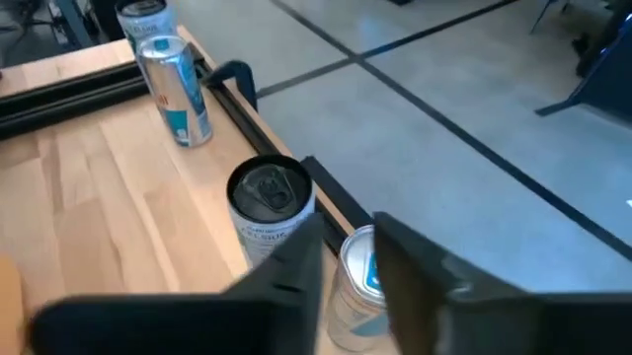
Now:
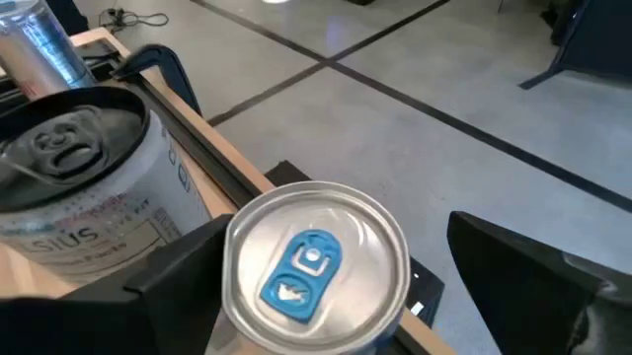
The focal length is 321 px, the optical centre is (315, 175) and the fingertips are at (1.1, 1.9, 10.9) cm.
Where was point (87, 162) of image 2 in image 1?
[285, 203]
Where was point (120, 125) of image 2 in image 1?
[296, 182]
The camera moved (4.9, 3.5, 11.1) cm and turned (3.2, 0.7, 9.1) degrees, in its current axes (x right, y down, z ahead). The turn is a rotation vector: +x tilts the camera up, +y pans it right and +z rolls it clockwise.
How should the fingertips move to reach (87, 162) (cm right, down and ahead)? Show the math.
In image 1: (285, 203)
Lens distortion: small
With the camera's turn undone = (285, 203) rotated by (-3.2, -0.7, -9.1) degrees = (287, 226)
Parallax in x = 287 - 87 = 200 px
Pixels from centre = 287 - 315 = -28 px
Depth = (focal length × move right - pixels from centre × move ahead) / parallax = (321 × 4.9 - (-28) × 11.1) / 200 = (1572.9 - (-310.8)) / 200 = 1883.7 / 200 = 9.4 cm
Right of the camera = (x - centre x) × depth / focal length = (87 - 315) × 9.4 / 321 = -6.7 cm
Down from the camera = (y - centre y) × depth / focal length = (162 - 175) × 9.4 / 321 = -0.4 cm
From the fingertips = (right, down, depth) - fingertips = (-6.7, -0.4, 9.4) - (1.1, 1.9, 10.9) = (-7.8, -2.3, -1.5) cm
If I closed now, would that point be between the fingertips? no
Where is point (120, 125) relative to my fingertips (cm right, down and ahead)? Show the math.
In image 1: (296, 182)
Lens distortion: small
With the camera's turn undone = (296, 182) rotated by (-3.2, -0.7, -9.1) degrees = (295, 203)
Parallax in x = 295 - 120 = 175 px
Pixels from centre = 295 - 315 = -20 px
Depth = (focal length × move right - pixels from centre × move ahead) / parallax = (321 × 4.9 - (-20) × 11.1) / 175 = (1572.9 - (-222)) / 175 = 1794.9 / 175 = 10.3 cm
Right of the camera = (x - centre x) × depth / focal length = (120 - 315) × 10.3 / 321 = -6.3 cm
Down from the camera = (y - centre y) × depth / focal length = (125 - 175) × 10.3 / 321 = -1.6 cm
From the fingertips = (right, down, depth) - fingertips = (-6.3, -1.6, 10.3) - (1.1, 1.9, 10.9) = (-7.4, -3.5, -0.6) cm
If I closed now, would that point be between the fingertips? no
